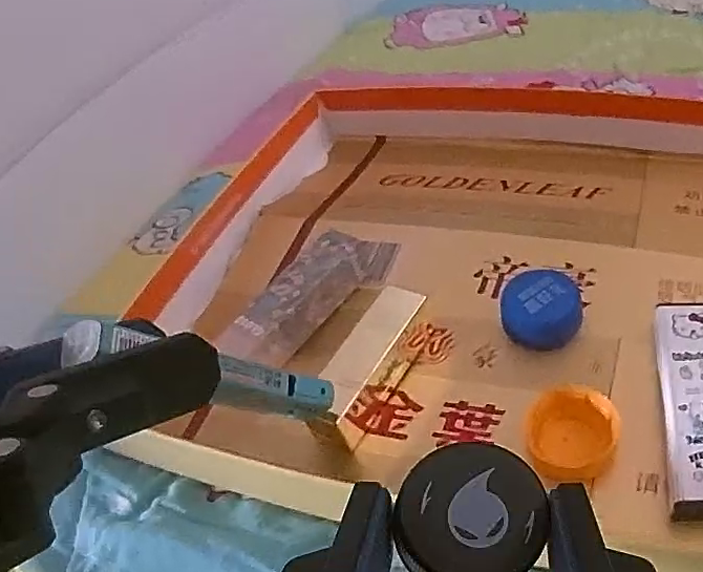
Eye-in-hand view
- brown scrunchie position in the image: Not in frame
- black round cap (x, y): (472, 516)
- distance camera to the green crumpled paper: No green crumpled paper visible
